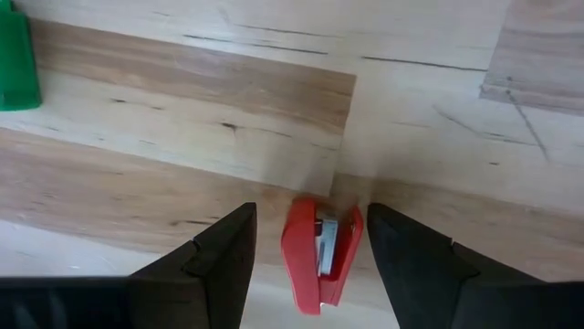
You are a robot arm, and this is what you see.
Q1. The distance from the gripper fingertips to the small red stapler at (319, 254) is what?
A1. 1.4 centimeters

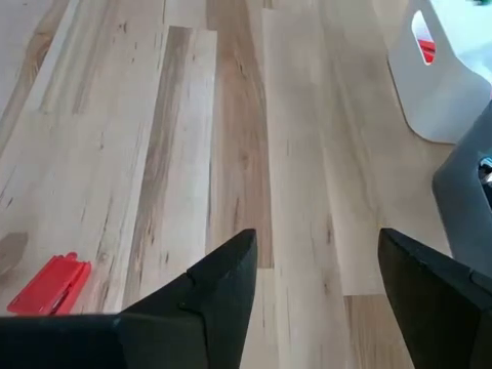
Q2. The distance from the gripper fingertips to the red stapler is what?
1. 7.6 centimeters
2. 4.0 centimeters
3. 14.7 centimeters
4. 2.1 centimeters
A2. 3.

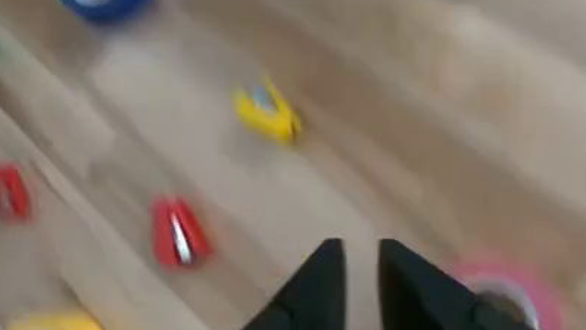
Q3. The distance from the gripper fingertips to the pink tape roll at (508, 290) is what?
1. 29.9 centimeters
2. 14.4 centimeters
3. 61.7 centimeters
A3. 2.

